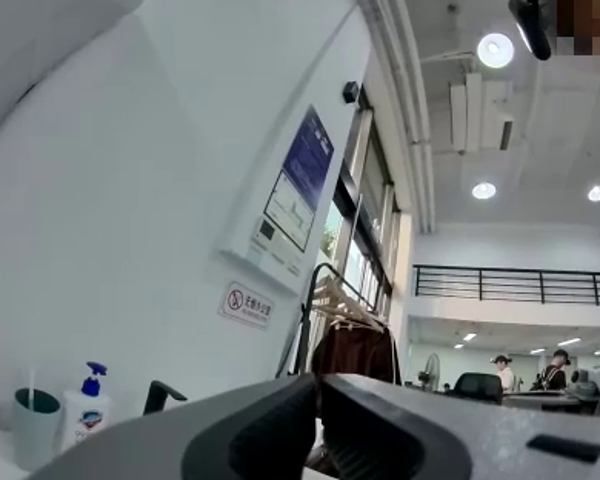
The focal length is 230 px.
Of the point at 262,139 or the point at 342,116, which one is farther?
the point at 342,116

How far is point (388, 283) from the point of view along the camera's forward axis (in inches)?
156.83

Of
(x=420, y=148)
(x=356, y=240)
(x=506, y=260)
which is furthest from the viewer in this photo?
(x=506, y=260)

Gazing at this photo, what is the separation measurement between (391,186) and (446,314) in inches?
124.20

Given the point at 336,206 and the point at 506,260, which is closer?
the point at 336,206

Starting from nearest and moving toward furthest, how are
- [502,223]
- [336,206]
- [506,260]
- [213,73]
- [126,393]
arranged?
1. [126,393]
2. [213,73]
3. [336,206]
4. [506,260]
5. [502,223]

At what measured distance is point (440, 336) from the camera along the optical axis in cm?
479.5

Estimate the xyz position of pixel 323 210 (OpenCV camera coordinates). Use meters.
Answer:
(0.119, -0.153, 1.165)

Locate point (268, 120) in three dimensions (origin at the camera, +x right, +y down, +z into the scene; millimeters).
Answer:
(-124, -460, 851)

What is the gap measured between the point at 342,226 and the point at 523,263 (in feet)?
16.770

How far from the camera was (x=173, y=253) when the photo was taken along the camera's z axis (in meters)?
0.555

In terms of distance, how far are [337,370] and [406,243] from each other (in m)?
3.969

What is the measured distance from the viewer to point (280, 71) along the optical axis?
90.7 cm

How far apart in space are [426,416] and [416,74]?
3.998 meters

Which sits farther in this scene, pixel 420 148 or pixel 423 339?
pixel 423 339

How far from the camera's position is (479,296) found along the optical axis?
4296mm

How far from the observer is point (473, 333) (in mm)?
4445

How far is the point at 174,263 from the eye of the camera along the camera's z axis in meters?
0.558

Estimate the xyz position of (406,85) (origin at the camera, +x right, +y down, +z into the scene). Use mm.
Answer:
(1538, -2343, 2940)

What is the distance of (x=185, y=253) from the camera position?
0.585m

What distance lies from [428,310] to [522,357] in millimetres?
2926

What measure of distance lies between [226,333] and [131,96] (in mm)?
698

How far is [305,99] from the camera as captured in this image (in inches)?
40.78
